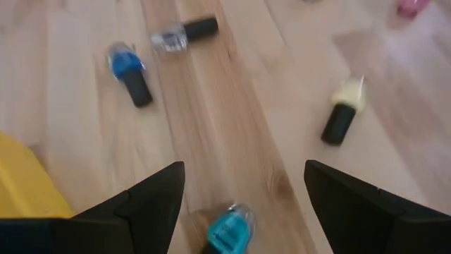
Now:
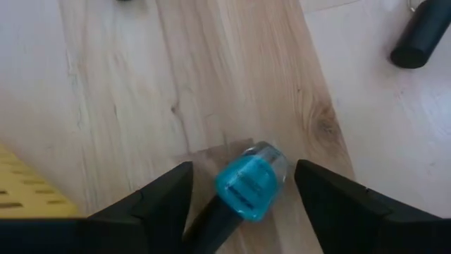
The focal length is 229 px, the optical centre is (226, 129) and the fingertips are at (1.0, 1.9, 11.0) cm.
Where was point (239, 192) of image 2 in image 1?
[223, 238]
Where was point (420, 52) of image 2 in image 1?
[337, 136]
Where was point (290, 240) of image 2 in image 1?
out of view
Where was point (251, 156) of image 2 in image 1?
[232, 213]
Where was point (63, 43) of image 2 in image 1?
[100, 138]
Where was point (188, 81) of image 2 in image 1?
[187, 161]
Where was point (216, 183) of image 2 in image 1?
[208, 233]
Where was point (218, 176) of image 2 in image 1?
[209, 228]
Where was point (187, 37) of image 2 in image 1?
[186, 130]
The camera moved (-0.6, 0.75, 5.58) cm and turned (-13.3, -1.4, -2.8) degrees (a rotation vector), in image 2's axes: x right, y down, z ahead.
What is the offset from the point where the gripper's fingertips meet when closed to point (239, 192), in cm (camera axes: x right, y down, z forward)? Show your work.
Same point in image 1: (223, 238)
Lens distortion: small
Corrected for the turn = (223, 238) rotated by (13.3, 1.4, 2.8) degrees = (225, 178)
Shift in x = 225 - 239 = -14 px
Pixels from centre = 225 - 226 = -1 px
Depth = (focal length * move right - pixels from centre * move ahead) / shift = (229 * (-0.6) - (-1) * 5.58) / (-14) = (-137.4 - (-5.58)) / (-14) = -131.82 / (-14) = 9.4 cm
Right of the camera = (x - centre x) * depth / focal length = (239 - 226) * 9.4 / 229 = 0.5 cm
Down from the camera = (y - centre y) * depth / focal length = (192 - 129) * 9.4 / 229 = 2.6 cm
Offset = (right, down, depth) - fingertips = (0.5, 2.6, 9.4) - (1.0, 1.9, 11.0) = (-0.5, 0.7, -1.6) cm
If I closed now, would that point be between the fingertips? yes
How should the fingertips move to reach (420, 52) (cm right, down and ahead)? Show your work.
Same point in image 1: (337, 136)
Lens distortion: small
Corrected for the turn = (337, 136) rotated by (13.3, 1.4, 2.8) degrees = (347, 88)
Shift in x = 347 - 420 = -73 px
Pixels from centre = 347 - 226 = 121 px
Depth = (focal length * move right - pixels from centre * move ahead) / shift = (229 * (-0.6) - 121 * 5.58) / (-73) = (-137.4 - 675.18) / (-73) = -812.58 / (-73) = 11.1 cm
Right of the camera = (x - centre x) * depth / focal length = (420 - 226) * 11.1 / 229 = 9.4 cm
Down from the camera = (y - centre y) * depth / focal length = (52 - 129) * 11.1 / 229 = -3.7 cm
Offset = (right, down, depth) - fingertips = (9.4, -3.7, 11.1) - (1.0, 1.9, 11.0) = (8.4, -5.6, 0.1) cm
If I closed now, would that point be between the fingertips? no
